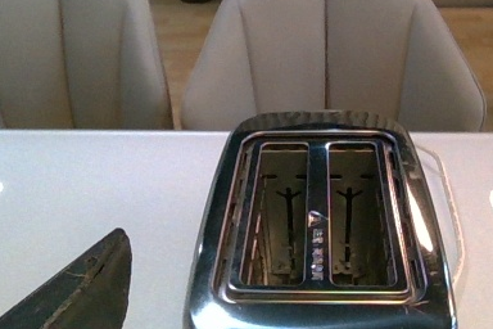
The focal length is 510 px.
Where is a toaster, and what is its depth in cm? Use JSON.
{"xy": [321, 321], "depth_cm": 26.4}
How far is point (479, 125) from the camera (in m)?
0.822
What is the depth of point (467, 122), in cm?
82.3
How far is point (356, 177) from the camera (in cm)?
41.9
